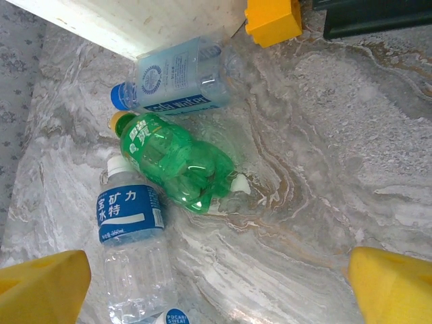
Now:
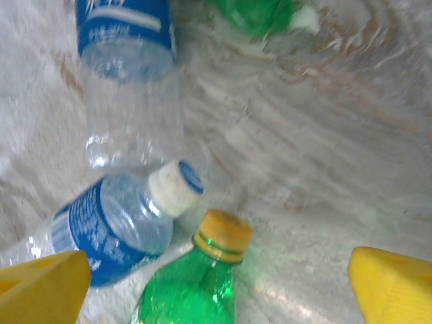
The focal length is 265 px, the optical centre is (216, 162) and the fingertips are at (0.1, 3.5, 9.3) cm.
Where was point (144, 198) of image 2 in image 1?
out of view
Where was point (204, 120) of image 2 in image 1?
[190, 265]
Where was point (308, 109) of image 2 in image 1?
[255, 252]
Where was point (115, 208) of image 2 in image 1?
out of view
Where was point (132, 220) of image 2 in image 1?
out of view
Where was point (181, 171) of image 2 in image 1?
[168, 320]
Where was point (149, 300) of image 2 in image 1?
out of view
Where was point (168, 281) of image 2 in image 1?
out of view
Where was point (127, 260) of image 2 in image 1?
out of view
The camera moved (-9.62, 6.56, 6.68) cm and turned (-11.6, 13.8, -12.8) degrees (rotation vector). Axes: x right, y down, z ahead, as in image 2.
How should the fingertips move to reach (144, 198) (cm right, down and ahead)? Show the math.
In image 1: out of view, so can't triangulate
Depth ≈ 15.7 cm
Right of the camera = (x - centre x) · depth / focal length = (144 - 216) · 15.7 / 265 = -4.3 cm
Down from the camera = (y - centre y) · depth / focal length = (198 - 162) · 15.7 / 265 = 2.1 cm
Offset = (right, down, depth) - fingertips = (-4.3, 2.1, 15.7) - (0.1, 3.5, 9.3) = (-4.4, -1.4, 6.4) cm
Between the fingers? no
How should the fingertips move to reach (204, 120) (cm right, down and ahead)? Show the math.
In image 1: (190, 265)
Lens distortion: small
With the camera's turn undone = (190, 265) rotated by (11.6, -13.8, 12.8) degrees = (109, 196)
Parallax in x = 109 - 204 = -95 px
Pixels from centre = 109 - 216 = -107 px
Depth = (focal length · move right - pixels from centre · move ahead) / parallax = (265 · (-9.62) - (-107) · 6.68) / (-95) = (-2549.3 - (-714.76)) / (-95) = -1834.54 / (-95) = 19.3 cm
Right of the camera = (x - centre x) · depth / focal length = (204 - 216) · 19.3 / 265 = -0.9 cm
Down from the camera = (y - centre y) · depth / focal length = (120 - 162) · 19.3 / 265 = -3.1 cm
Offset = (right, down, depth) - fingertips = (-0.9, -3.1, 19.3) - (0.1, 3.5, 9.3) = (-1.0, -6.6, 10.0) cm
Between the fingers? no
